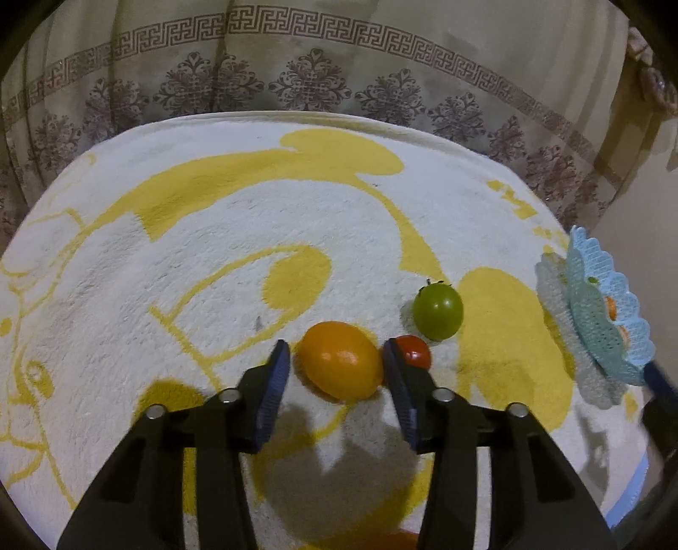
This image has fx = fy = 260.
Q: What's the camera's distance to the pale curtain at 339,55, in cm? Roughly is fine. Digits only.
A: 31
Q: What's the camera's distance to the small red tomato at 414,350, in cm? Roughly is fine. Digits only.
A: 13
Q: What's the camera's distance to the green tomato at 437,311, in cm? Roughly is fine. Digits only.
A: 14
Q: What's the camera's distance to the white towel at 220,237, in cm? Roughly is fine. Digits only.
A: 17
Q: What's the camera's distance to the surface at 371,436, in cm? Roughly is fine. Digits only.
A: 12
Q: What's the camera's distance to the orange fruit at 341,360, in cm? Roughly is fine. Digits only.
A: 11
